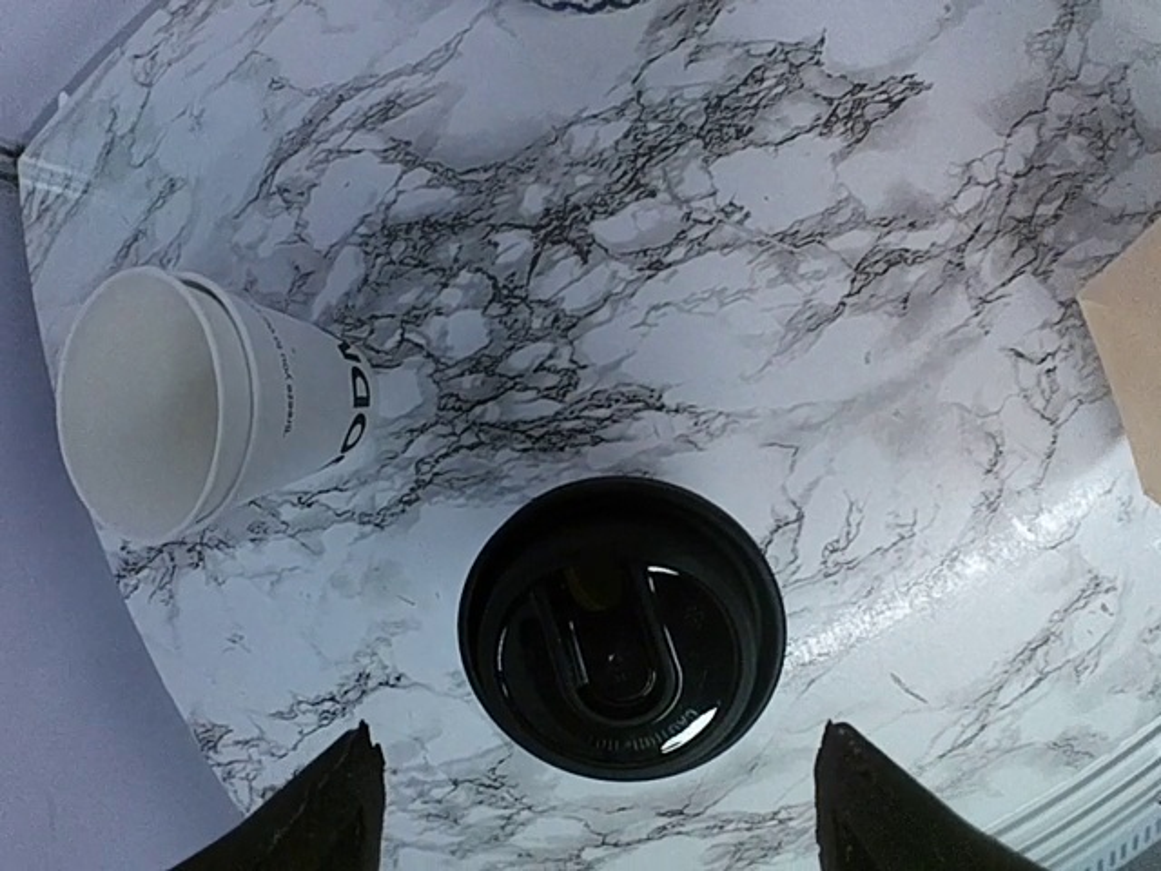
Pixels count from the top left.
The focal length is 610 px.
[INFO] can see the unlidded white paper cup: yes
[INFO] the black lid_width: 87 mm
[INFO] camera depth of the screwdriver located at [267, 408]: can't see any screwdriver
